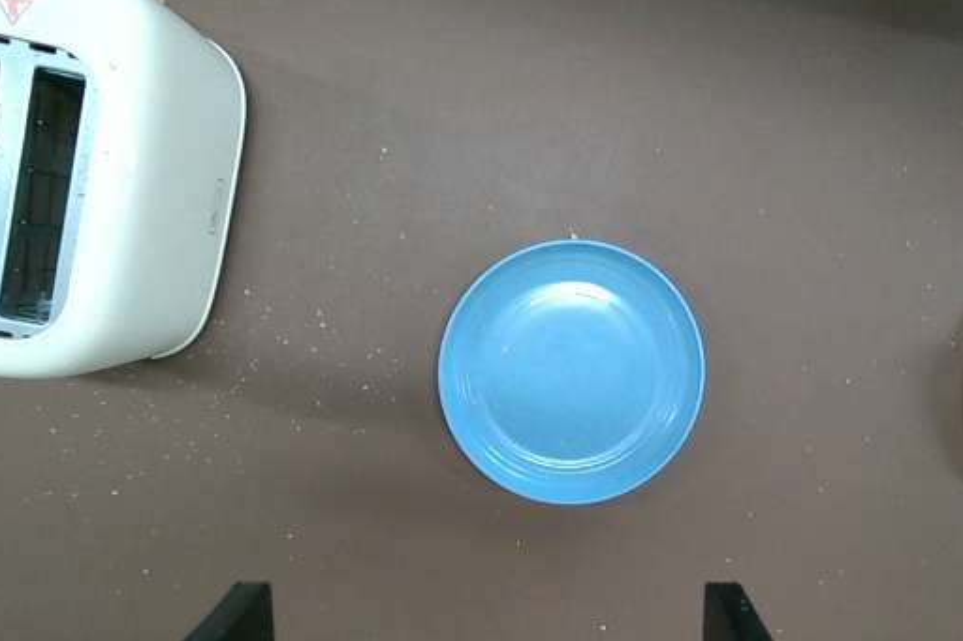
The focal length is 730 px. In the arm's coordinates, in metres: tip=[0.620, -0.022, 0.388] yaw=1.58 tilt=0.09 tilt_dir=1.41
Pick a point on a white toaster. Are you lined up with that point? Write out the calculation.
White toaster: at (89, 115)
Going straight down, the gripper lands at: (478, 353)
Offset right in the image ≈ -0.193 m
Offset up in the image ≈ 0.149 m
Image right, in the arm's axes = (cos(yaw), sin(yaw)) = (cos(1.58), sin(1.58)) = (-0.009, 1.000)
Image up, in the arm's axes = (-sin(yaw), cos(yaw)) = (-1.000, -0.009)
Move = offset right * image right + offset up * image up = -0.193 * (-0.009, 1.000) + 0.149 * (-1.000, -0.009) = (-0.147, -0.194) m
Target = tip + move = (0.620, -0.022) + (-0.147, -0.194) = (0.473, -0.216) m
Length of the move = sqrt((-0.147)^2 + (-0.194)^2) = 0.243 m
Lined up (within 0.02 m)? 0.243 >= 0.02, so no
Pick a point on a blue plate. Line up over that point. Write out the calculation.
Blue plate: at (570, 359)
Going straight down, the gripper lands at: (478, 353)
Offset right in the image ≈ 0.070 m
Offset up in the image ≈ -0.008 m
Image right, in the arm's axes = (cos(yaw), sin(yaw)) = (cos(1.58), sin(1.58)) = (-0.009, 1.000)
Image up, in the arm's axes = (-sin(yaw), cos(yaw)) = (-1.000, -0.009)
Move = offset right * image right + offset up * image up = 0.070 * (-0.009, 1.000) + (-0.008) * (-1.000, -0.009) = (0.007, 0.070) m
Target = tip + move = (0.620, -0.022) + (0.007, 0.070) = (0.627, 0.048) m
Length of the move = sqrt(0.007^2 + 0.070^2) = 0.070 m
Lined up to begin with (within 0.02 m)? 0.070 >= 0.02, so no
